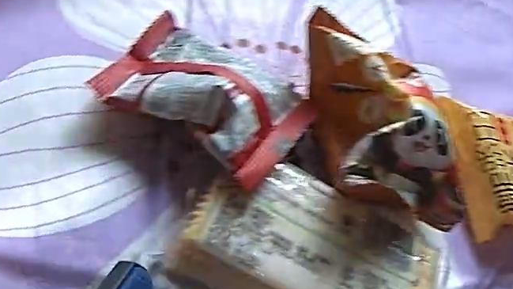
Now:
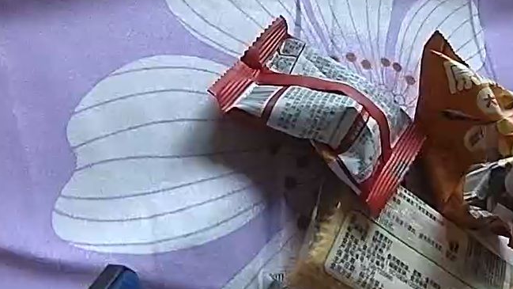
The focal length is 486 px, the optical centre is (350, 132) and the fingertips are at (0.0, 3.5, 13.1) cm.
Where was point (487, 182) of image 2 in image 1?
[370, 150]
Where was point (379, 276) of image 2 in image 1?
[258, 253]
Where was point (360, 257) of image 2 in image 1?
[235, 233]
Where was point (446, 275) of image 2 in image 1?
[338, 250]
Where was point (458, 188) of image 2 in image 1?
[342, 158]
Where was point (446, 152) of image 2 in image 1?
[342, 127]
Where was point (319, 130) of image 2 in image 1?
[190, 110]
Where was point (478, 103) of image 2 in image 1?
[364, 72]
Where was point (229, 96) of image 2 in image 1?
[108, 87]
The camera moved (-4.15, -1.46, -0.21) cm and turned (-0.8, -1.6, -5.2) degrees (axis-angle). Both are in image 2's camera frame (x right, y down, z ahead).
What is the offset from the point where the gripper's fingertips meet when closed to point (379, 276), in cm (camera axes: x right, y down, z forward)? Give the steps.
In image 1: (258, 253)
Lens distortion: small
With the camera's turn undone = (258, 253) rotated by (0.8, 1.6, 5.2) degrees = (262, 237)
Parallax in x = 262 - 379 = -117 px
Pixels from centre = 262 - 350 = -88 px
Depth = (focal length * move right - pixels from centre * move ahead) / parallax = (486 * (-4.15) - (-88) * (-0.21)) / (-117) = (-2016.9 - 18.48) / (-117) = -2035.38 / (-117) = 17.4 cm
Right of the camera ~ 1.1 cm
Down from the camera ~ 5.3 cm
Offset = (right, down, depth) - fingertips = (1.1, 5.3, 17.4) - (0.0, 3.5, 13.1) = (1.1, 1.8, 4.3) cm
Between the fingers? no
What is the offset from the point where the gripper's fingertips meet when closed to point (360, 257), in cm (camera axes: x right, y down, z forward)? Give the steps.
In image 1: (235, 233)
Lens distortion: small
With the camera's turn undone = (235, 233) rotated by (0.8, 1.6, 5.2) degrees = (241, 215)
Parallax in x = 241 - 360 = -119 px
Pixels from centre = 241 - 350 = -109 px
Depth = (focal length * move right - pixels from centre * move ahead) / parallax = (486 * (-4.15) - (-109) * (-0.21)) / (-119) = (-2016.9 - 22.89) / (-119) = -2039.79 / (-119) = 17.1 cm
Right of the camera = (x - centre x) * depth / focal length = (360 - 350) * 17.1 / 486 = 0.4 cm
Down from the camera = (y - centre y) * depth / focal length = (257 - 132) * 17.1 / 486 = 4.4 cm
Offset = (right, down, depth) - fingertips = (0.4, 4.4, 17.1) - (0.0, 3.5, 13.1) = (0.4, 0.9, 4.0) cm
Between the fingers? no
